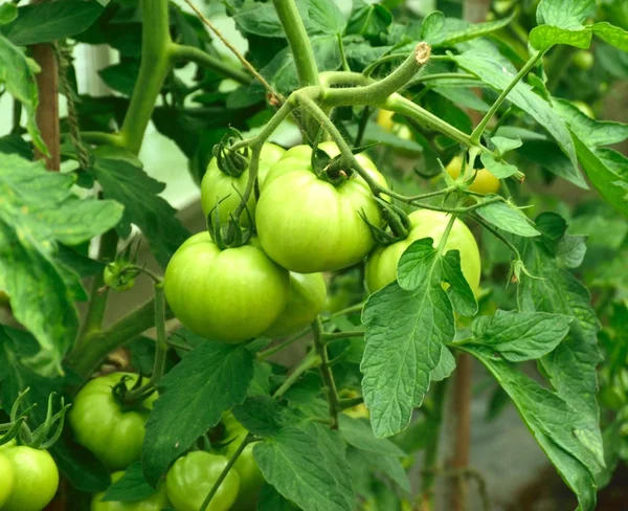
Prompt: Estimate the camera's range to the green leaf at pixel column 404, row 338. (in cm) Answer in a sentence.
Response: I'd estimate 69.9 cm.

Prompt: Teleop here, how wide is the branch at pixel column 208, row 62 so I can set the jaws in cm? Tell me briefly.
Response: roughly 0.9 cm

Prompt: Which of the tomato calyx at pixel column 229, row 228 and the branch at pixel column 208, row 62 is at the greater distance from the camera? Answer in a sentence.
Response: The branch is farther.

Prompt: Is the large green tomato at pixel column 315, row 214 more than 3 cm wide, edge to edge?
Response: Yes

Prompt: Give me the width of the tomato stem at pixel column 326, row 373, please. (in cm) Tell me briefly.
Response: About 0.7 cm across.

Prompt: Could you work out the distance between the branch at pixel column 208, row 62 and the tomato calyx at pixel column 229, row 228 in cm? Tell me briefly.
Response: Best guess: 24.9 cm.

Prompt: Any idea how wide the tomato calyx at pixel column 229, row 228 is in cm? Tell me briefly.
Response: Close to 2.6 cm.

